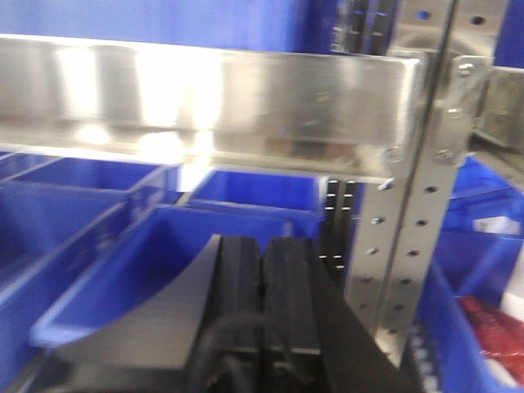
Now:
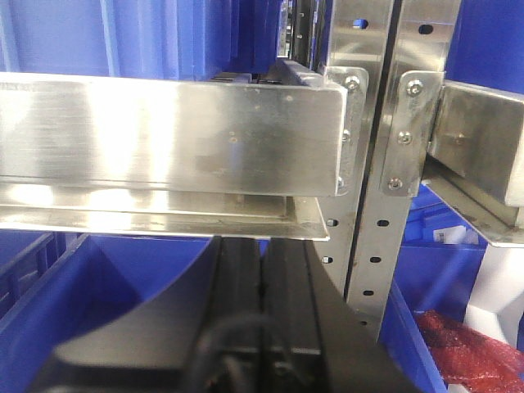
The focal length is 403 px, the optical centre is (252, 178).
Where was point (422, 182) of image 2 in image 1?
[468, 153]
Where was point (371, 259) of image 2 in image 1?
[418, 223]
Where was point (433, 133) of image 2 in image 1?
[480, 110]
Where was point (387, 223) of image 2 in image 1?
[435, 189]
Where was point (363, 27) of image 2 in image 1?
[424, 18]
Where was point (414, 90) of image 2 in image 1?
[465, 72]
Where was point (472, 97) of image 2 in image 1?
[516, 78]
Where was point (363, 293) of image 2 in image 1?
[410, 253]
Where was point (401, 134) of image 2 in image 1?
[452, 110]
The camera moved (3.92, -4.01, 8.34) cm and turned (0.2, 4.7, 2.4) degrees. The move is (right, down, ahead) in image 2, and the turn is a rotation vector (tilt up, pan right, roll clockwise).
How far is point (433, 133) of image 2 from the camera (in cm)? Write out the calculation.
Same point in image 1: (480, 110)
Lens distortion: small
Without the rotation = (480, 110) rotated by (-0.2, -4.7, -2.4) degrees = (435, 106)
Disparity in y = 106 - 133 = -27 px
Pixels from centre = 106 - 178 = -72 px
Depth = (focal length × move down - pixels from centre × move ahead) / disparity = (403 × (-4.01) - (-72) × 8.34) / (-27) = (-1616.03 - (-600.48)) / (-27) = -1015.55 / (-27) = 37.6 cm
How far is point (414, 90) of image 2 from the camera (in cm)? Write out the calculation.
Same point in image 1: (465, 72)
Lens distortion: small
Without the rotation = (465, 72) rotated by (-0.2, -4.7, -2.4) degrees = (420, 70)
Disparity in y = 70 - 90 = -20 px
Pixels from centre = 70 - 178 = -108 px
Depth = (focal length × move down - pixels from centre × move ahead) / disparity = (403 × (-4.01) - (-108) × 8.34) / (-20) = (-1616.03 - (-900.72)) / (-20) = -715.31 / (-20) = 35.8 cm
